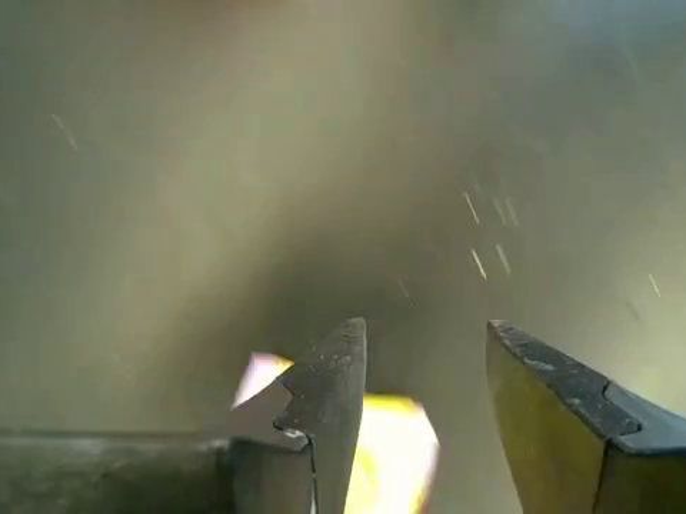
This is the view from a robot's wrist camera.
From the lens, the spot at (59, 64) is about 18.2cm away.
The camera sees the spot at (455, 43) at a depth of 20.2cm.
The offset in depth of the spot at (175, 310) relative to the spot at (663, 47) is -2.9cm.
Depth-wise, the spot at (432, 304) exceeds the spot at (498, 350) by 11.2cm.
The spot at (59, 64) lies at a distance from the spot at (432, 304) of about 17.5cm.
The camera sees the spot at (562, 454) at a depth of 6.3cm.
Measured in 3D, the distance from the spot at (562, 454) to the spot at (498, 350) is 2.6cm.
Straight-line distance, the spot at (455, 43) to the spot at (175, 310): 16.4cm.
